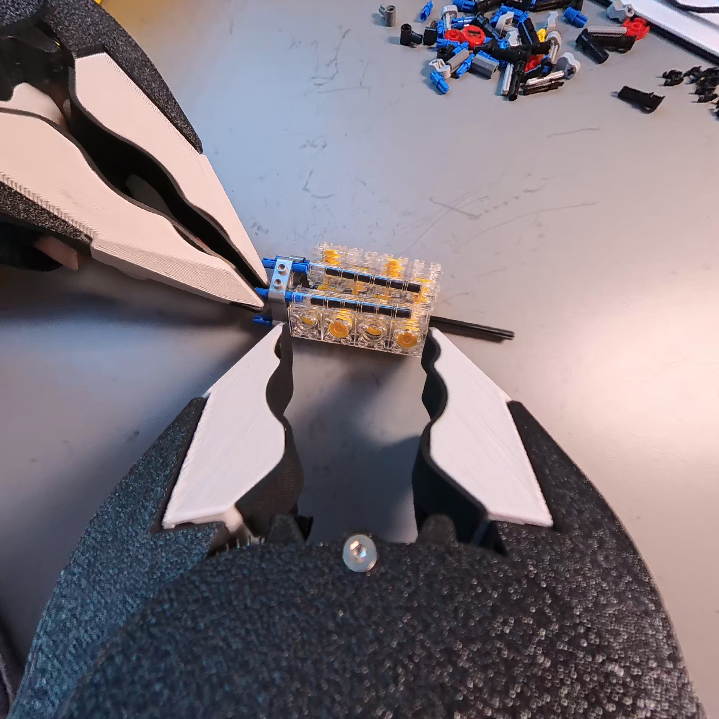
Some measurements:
> What's the depth of the surface at 408,230 in this frame (centimeters)?
17.7cm, roughly.
> If you measured from the camera, would the surface at 134,80 or the surface at 71,337 be closer?
Pretty sure it's the surface at 134,80.
> From where this photo was taken, how far away is the surface at 277,423 (centimeters)?
Around 8.2cm.
> Order the surface at 167,69 and the surface at 243,292 by distance to the camera: which is closest?
The surface at 243,292 is nearer the lens.
> Could you estimate how far the surface at 636,281 is from the camera (centimeters)?
Looks like 16.2cm.
